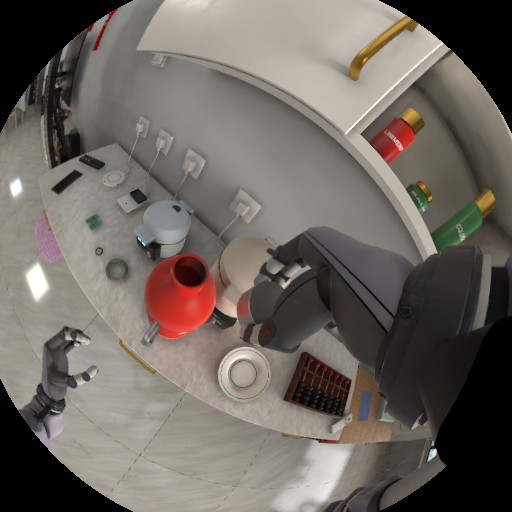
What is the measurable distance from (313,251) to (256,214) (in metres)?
0.45

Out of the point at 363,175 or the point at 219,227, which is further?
the point at 219,227

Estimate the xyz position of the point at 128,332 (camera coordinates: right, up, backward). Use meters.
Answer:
(-0.322, -0.193, -0.317)

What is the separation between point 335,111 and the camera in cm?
10.8

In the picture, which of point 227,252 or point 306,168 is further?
point 306,168

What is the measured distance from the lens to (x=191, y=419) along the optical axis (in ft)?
2.37

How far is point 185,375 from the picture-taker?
33.9 centimetres

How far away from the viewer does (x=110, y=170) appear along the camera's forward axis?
48.7 cm

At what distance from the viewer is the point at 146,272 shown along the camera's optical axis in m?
0.42

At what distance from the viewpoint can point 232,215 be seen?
0.56 meters

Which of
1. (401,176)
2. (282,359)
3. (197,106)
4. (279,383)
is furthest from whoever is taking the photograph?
(282,359)

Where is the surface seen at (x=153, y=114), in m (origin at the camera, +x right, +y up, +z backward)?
(-0.404, 0.558, -0.422)

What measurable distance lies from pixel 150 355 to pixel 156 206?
390 millimetres

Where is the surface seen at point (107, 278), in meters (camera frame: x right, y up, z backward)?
(-0.410, -0.062, -0.344)

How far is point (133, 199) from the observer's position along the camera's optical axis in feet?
1.59

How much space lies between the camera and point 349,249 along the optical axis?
0.07m

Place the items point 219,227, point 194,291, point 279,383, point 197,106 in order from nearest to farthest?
point 194,291, point 197,106, point 279,383, point 219,227

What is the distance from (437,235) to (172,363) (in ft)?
2.02

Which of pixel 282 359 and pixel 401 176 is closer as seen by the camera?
pixel 401 176

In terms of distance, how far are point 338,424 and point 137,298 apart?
90.9cm

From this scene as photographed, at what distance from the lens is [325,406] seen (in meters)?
0.46

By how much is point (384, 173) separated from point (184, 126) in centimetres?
58.9

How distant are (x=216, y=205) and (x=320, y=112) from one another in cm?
49.7
